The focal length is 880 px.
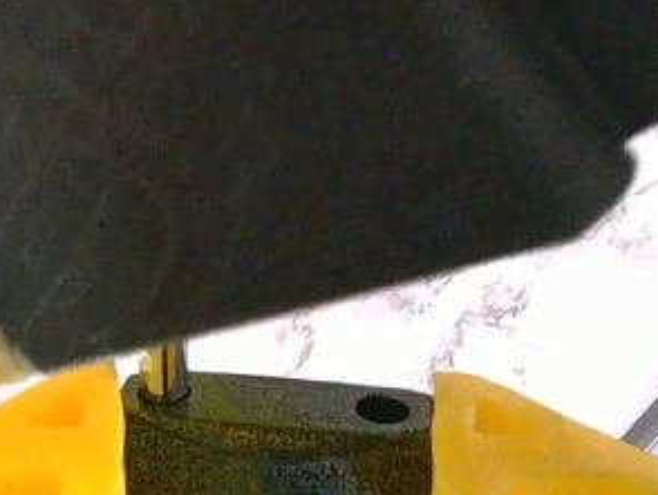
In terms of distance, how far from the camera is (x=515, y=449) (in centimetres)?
7.8

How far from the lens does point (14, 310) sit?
1.91 inches

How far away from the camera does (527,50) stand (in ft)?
0.142

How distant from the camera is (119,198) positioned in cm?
4.5

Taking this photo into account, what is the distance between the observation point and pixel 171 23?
4.1 cm

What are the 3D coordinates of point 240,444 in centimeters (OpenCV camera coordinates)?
(-0.8, 1.7, 7.9)

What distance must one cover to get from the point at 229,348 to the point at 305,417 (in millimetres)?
135

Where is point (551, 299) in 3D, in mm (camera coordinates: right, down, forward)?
(58, 13, 238)

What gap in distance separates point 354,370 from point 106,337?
180 mm

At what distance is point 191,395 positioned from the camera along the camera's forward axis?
0.290 ft

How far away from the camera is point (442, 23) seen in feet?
0.134

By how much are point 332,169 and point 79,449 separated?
43 mm

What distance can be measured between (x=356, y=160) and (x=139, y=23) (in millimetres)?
13

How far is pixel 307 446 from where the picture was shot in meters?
0.078

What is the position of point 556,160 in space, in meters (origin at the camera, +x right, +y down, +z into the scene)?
(0.011, -0.004, 0.043)

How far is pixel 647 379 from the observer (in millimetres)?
249
